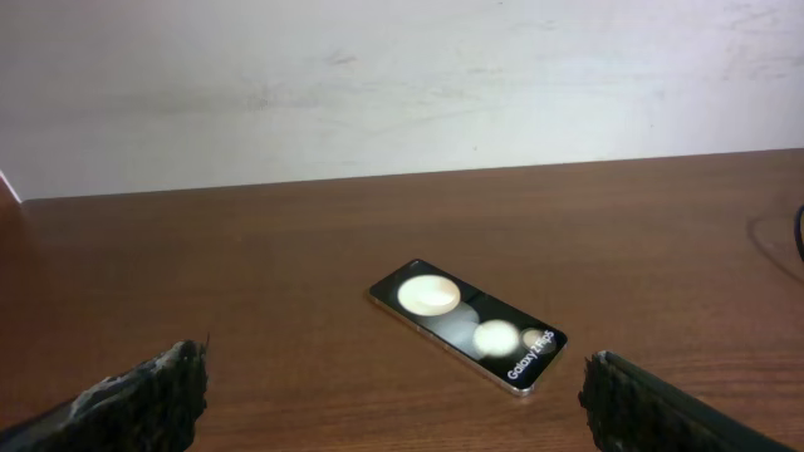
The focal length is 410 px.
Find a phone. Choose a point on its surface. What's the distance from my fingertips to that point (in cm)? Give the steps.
Where the fingertips would meet: at (398, 371), depth ≈ 9.5 cm
Phone: at (467, 323), depth ≈ 33.6 cm
Ahead = object depth − fingertip depth = 33.6 − 9.5 = 24.1 cm
Right of the fingertips ≈ 5.5 cm
Down from the fingertips ≈ 4.6 cm
Straight-line distance = √(ahead² + right² + down²) = √(24.1² + 5.5² + 4.6²) = 25.1 cm
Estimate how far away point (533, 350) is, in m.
0.308
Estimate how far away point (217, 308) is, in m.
0.379
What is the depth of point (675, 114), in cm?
60.0
